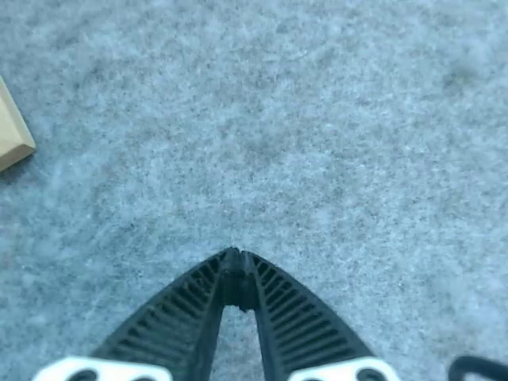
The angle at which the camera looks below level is 81 deg.
